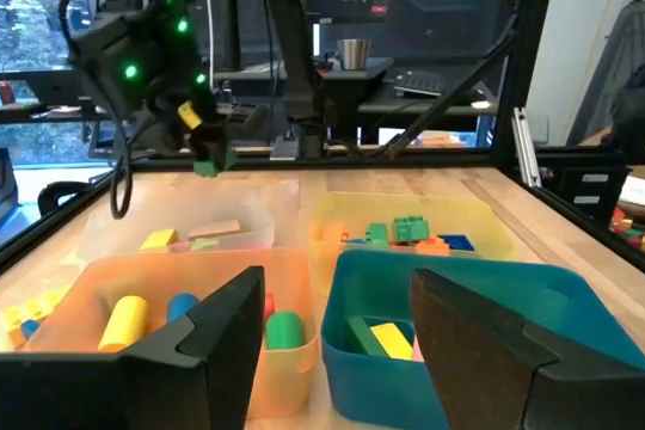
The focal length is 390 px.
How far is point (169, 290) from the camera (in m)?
0.353
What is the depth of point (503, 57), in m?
0.656
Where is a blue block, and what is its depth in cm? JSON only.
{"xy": [458, 240], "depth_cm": 42.5}
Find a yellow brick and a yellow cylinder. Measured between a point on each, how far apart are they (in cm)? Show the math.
Yellow brick: at (391, 338), depth ~ 30.5 cm
Yellow cylinder: at (126, 326), depth ~ 30.8 cm
Offset in the image plane ~ 21.1 cm
Depth offset = 30.8 - 30.5 = 0.3 cm
Distance = sqrt(offset in the image plane**2 + depth offset**2) = sqrt(21.1**2 + 0.3**2) = 21.1 cm
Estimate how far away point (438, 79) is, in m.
1.149
